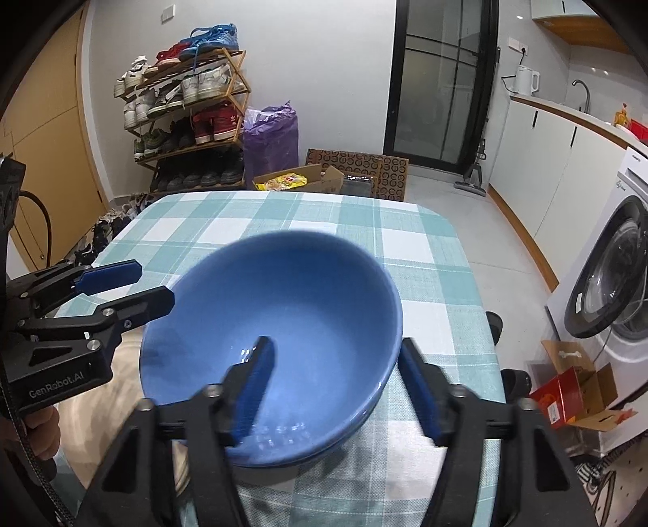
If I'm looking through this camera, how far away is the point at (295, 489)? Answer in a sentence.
The camera's distance to the point at (295, 489) comes out to 5.7 inches.
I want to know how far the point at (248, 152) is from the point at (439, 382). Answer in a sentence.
From the point at (248, 152) to the point at (439, 382) it is 40.0 inches.
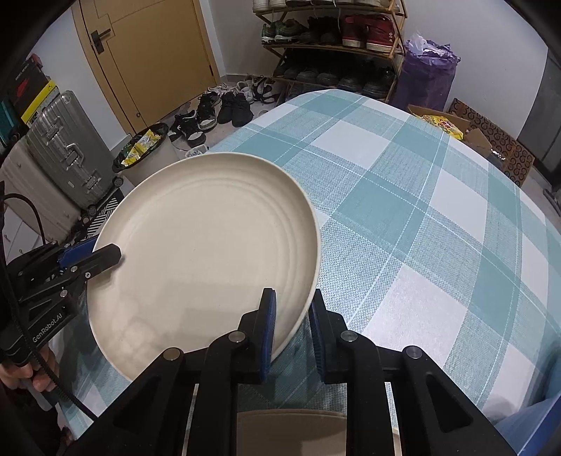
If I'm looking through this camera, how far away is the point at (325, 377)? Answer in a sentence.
The camera's distance to the point at (325, 377) comes out to 2.6 inches.
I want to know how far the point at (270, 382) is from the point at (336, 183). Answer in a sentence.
From the point at (270, 382) to the point at (336, 183) it is 7.2 inches.
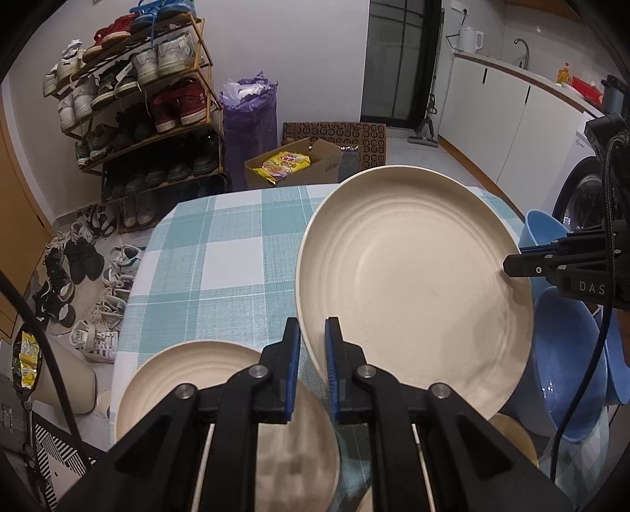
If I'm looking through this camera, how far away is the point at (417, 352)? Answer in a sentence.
The camera's distance to the point at (417, 352) comes out to 5.4 inches.
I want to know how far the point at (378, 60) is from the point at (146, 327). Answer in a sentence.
From the point at (378, 60) to the point at (146, 327) it is 75.4 inches.
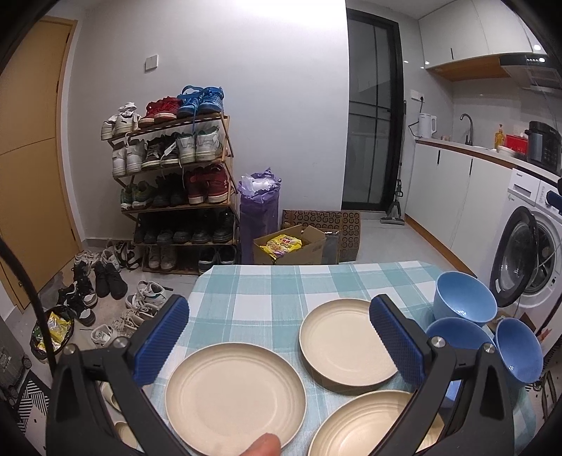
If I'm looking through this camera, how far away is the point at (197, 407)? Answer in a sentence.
The camera's distance to the point at (197, 407) comes out to 8.3 inches.
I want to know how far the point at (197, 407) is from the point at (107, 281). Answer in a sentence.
From the point at (197, 407) to the point at (107, 281) it is 46.2 inches.
